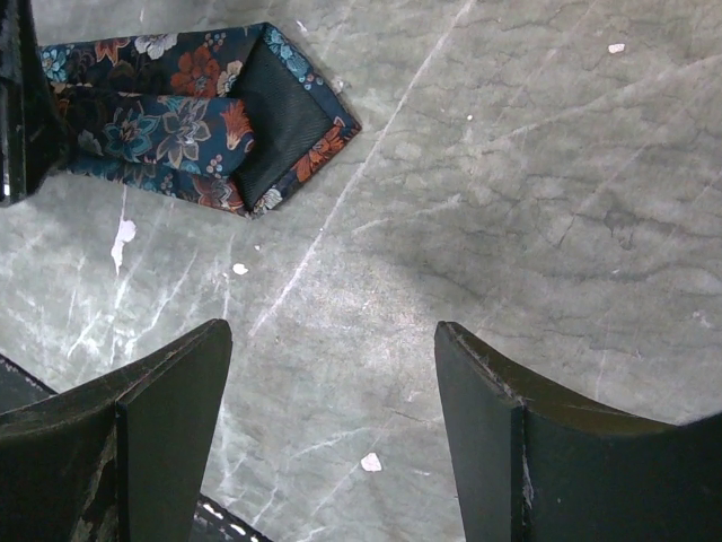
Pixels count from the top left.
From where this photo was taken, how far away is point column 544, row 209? 168 millimetres from the camera.
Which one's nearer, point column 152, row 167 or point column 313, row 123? point column 313, row 123
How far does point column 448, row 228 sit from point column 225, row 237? The distance is about 110 millimetres.
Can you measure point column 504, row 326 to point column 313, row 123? Approximately 108 millimetres.
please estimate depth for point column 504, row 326 Around 181 millimetres.
